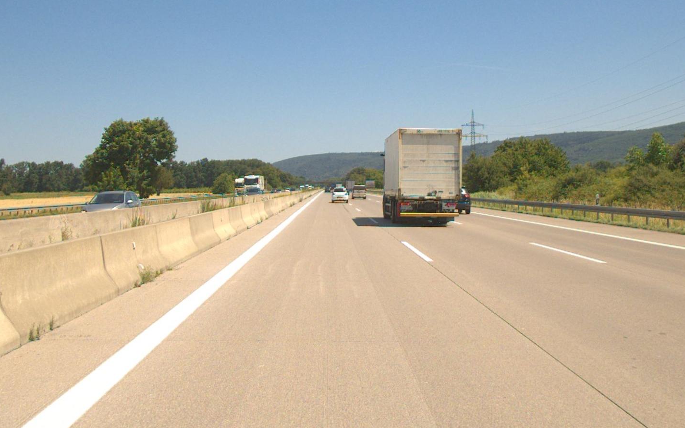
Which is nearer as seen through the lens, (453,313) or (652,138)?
(453,313)

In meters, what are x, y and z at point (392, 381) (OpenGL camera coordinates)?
(0.40, -1.27, -6.26)

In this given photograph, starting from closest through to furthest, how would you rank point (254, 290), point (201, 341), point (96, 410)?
point (96, 410)
point (201, 341)
point (254, 290)

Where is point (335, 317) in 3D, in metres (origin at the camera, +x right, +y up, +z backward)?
(-0.08, -1.17, -9.26)

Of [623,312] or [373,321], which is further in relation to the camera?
[623,312]

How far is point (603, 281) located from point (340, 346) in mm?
6854

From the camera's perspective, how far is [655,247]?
2064 centimetres

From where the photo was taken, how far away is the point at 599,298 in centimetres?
1099

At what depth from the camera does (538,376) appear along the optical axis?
6423 mm

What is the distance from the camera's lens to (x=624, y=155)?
190 feet

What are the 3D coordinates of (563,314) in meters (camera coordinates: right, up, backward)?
(2.69, -1.17, -9.51)

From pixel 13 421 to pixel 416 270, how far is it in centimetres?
1015

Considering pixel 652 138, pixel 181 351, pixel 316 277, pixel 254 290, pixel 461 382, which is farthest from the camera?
pixel 652 138

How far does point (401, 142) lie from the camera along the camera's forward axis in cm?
3016

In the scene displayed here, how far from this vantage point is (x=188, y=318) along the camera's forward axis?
9147 millimetres

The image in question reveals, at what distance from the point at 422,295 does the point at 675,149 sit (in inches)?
1974

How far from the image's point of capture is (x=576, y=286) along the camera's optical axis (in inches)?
488

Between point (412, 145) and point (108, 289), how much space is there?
2065 centimetres

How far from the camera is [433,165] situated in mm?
30146

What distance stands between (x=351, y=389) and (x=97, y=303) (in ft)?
16.3

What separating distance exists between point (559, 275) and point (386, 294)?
4124 millimetres

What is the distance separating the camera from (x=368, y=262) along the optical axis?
16148 millimetres

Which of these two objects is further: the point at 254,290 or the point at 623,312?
the point at 254,290
